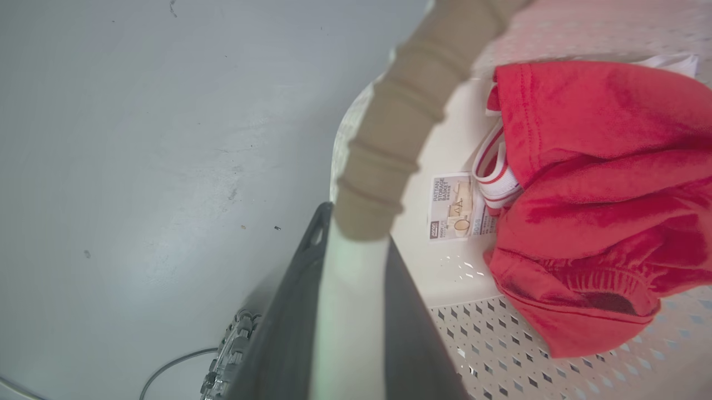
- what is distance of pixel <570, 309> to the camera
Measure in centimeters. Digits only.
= 21.7
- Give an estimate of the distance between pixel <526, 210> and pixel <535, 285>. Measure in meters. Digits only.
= 0.068
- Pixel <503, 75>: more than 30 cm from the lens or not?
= no
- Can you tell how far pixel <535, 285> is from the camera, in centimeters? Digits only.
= 23.6
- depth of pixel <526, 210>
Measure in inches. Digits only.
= 9.0
